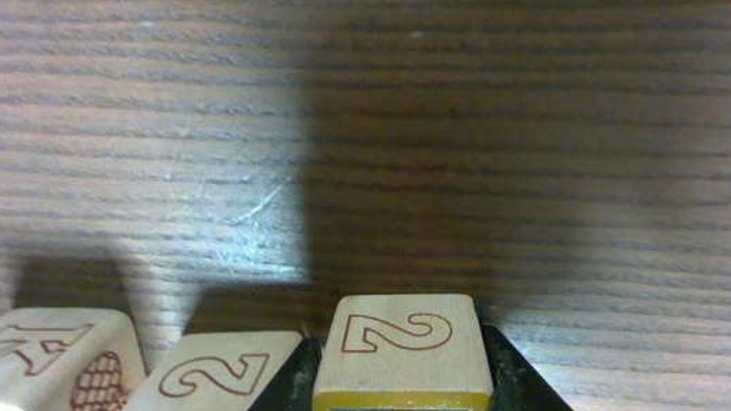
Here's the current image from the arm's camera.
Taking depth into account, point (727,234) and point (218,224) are 10 centimeters apart.
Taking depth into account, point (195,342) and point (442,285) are 6 centimeters apart.
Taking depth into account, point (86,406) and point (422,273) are 7 centimeters apart.
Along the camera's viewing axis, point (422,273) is 10 centimeters out.
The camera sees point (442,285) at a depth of 10 centimeters.
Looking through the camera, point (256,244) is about 10 centimeters away.
